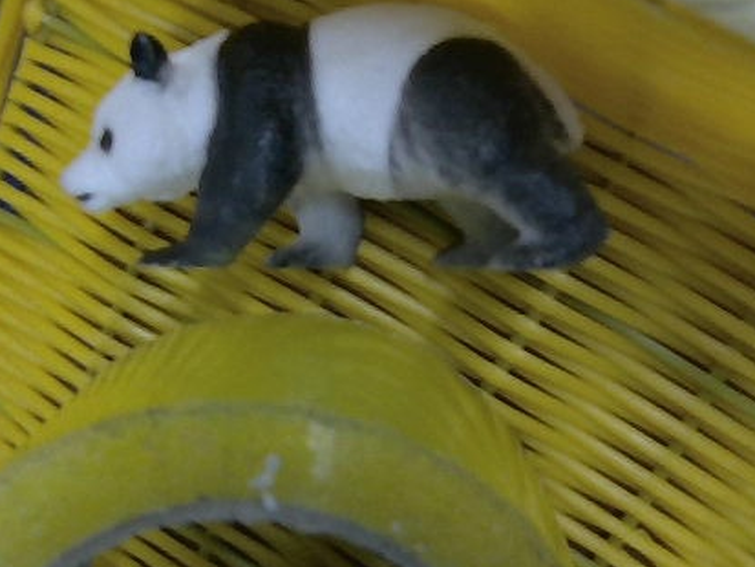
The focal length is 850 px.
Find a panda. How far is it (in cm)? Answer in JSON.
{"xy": [375, 99], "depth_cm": 13.1}
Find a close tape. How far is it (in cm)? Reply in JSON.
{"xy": [322, 427], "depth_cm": 11.3}
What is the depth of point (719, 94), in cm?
10.9
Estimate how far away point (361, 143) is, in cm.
13.3
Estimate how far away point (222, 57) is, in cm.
14.0
